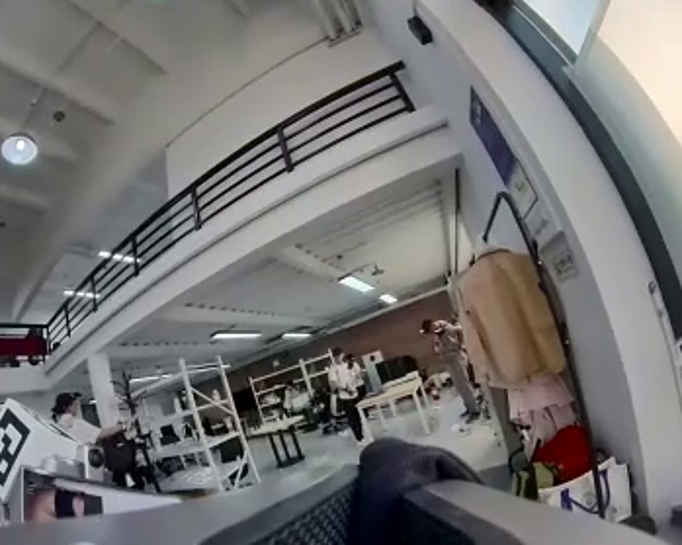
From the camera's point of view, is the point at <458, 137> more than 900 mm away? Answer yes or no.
yes
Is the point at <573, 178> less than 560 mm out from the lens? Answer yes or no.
no
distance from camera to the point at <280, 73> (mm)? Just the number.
3677
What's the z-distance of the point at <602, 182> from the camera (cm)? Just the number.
91.1
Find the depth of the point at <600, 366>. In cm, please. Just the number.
96.2
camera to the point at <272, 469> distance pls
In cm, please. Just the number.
459.6
